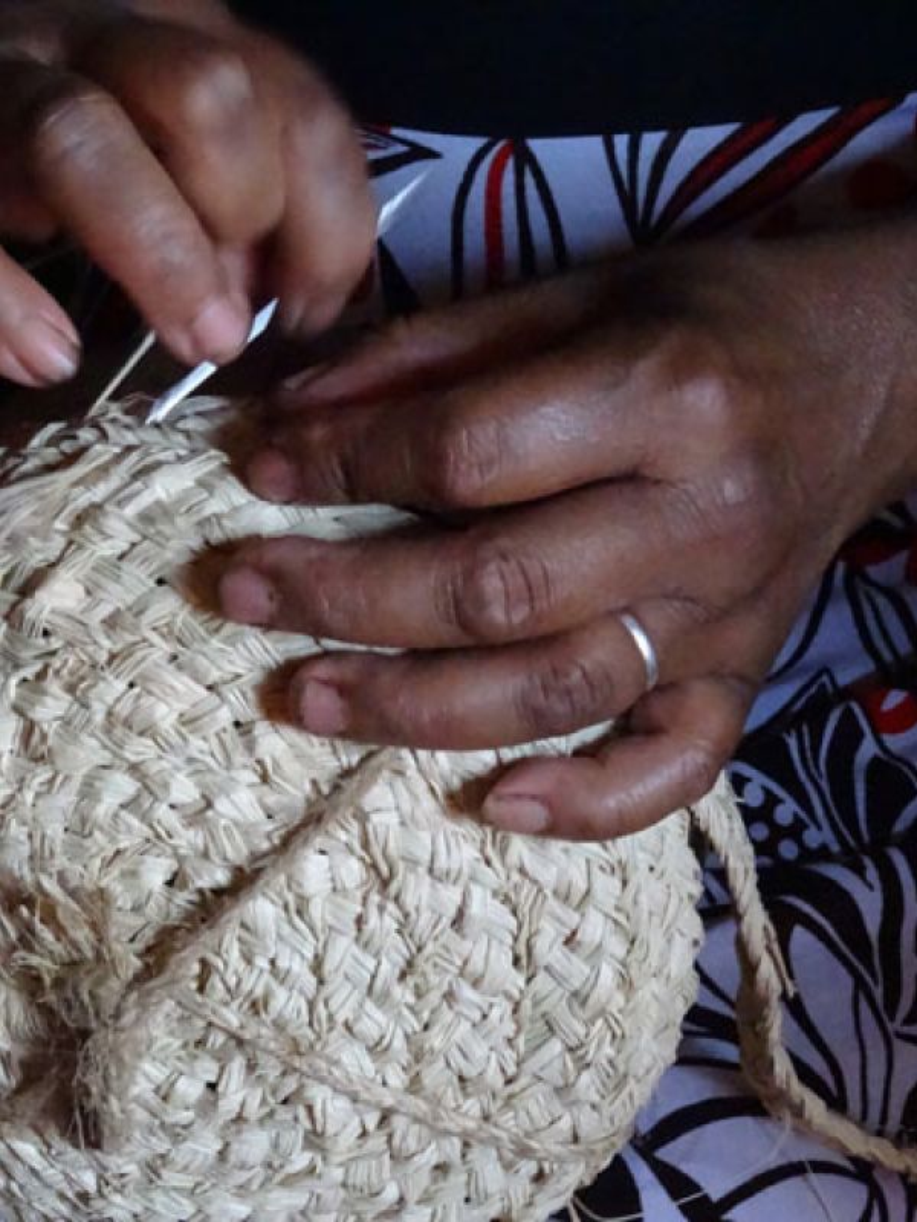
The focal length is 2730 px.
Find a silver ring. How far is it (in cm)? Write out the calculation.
Position in the image: (642, 646)
Edge pixels: (627, 611), (656, 683)
Apparent size = √((656 − 627)² + (683 − 611)²) = 78 px
Physical size ≈ 1.7 cm
Depth = focal length × physical size ÷ apparent size = 2730 × 1.7 ÷ 78 = 59.5 cm
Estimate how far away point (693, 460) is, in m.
0.598
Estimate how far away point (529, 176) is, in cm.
72.0
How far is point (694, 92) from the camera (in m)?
0.715
